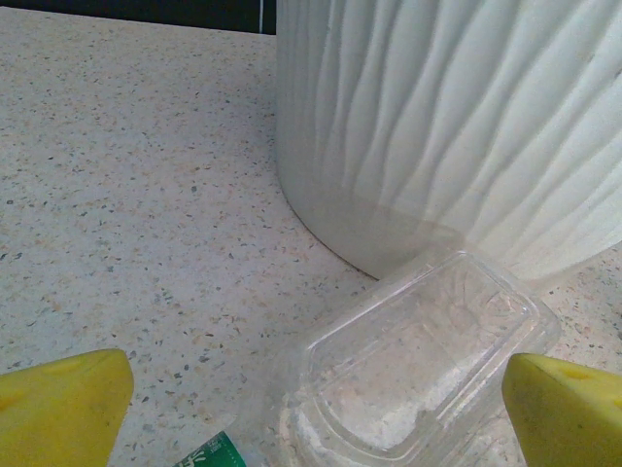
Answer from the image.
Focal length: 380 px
Measured from the camera, the bin at (457, 127) is 13 cm away.
Measured in the wrist cam image, the bin at (457, 127)'s vertical distance from the end effector's aim line is 5 cm up.
In the photo, the bin at (457, 127) is found to the right of the gripper.
